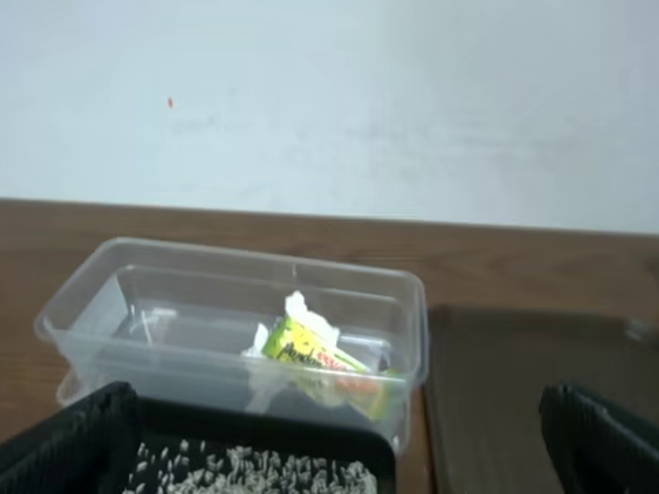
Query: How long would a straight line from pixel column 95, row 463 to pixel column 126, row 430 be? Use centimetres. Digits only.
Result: 1.0
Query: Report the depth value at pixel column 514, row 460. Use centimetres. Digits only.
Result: 39.1
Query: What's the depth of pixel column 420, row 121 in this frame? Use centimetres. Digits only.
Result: 59.9
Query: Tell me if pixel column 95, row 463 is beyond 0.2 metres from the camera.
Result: No.
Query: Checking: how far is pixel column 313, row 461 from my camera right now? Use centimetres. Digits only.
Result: 38.2
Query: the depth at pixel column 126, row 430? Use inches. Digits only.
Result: 3.6
